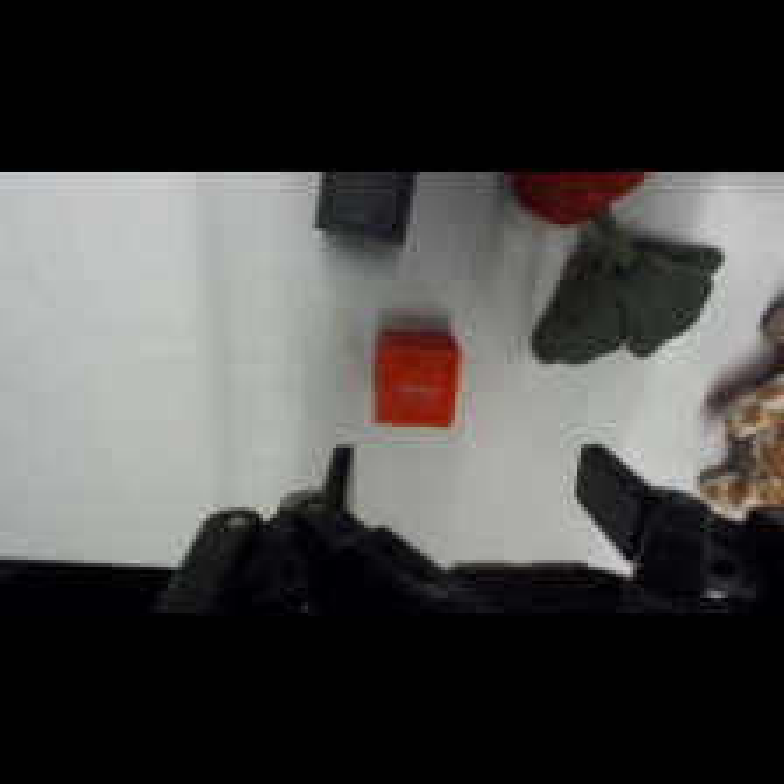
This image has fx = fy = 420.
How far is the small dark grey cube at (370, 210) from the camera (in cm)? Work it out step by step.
True size ≈ 5.3 cm
Edge pixels: (316, 210), (407, 210)
Apparent size = 407 − 316 = 91 px
Distance = focal length × true size ÷ apparent size = 420 × 5.3 ÷ 91 = 24.5 cm
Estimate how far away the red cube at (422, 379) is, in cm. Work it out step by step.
True size ≈ 5.4 cm
Edge pixels: (376, 379), (456, 379)
Apparent size = 456 − 376 = 80 px
Distance = focal length × true size ÷ apparent size = 420 × 5.4 ÷ 80 = 28.4 cm
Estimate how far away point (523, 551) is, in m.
0.388
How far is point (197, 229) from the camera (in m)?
0.299
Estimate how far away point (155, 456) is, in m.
0.364
